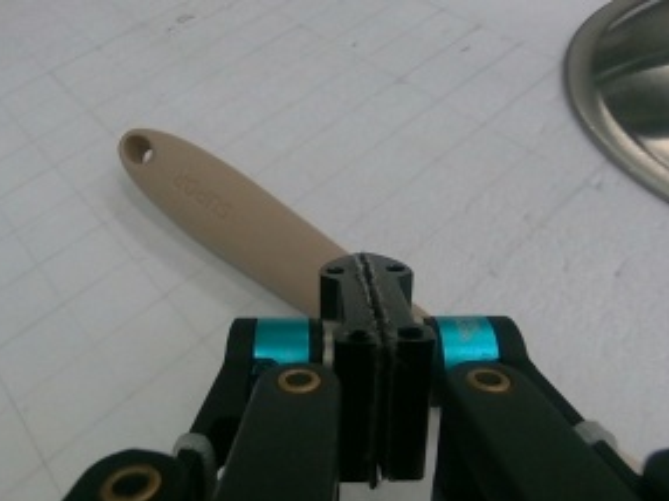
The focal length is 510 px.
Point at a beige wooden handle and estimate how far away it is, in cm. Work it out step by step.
Position in the image: (242, 223)
Edges: (206, 246), (251, 181)
Apparent span = √((251 − 206)² + (246 − 181)²) = 79 px
True span ≈ 2.3 cm
Depth = focal length × true span ÷ apparent span = 510 × 2.3 ÷ 79 = 14.8 cm
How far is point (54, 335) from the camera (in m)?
0.144
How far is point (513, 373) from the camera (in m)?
0.066
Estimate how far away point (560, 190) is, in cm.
15.6
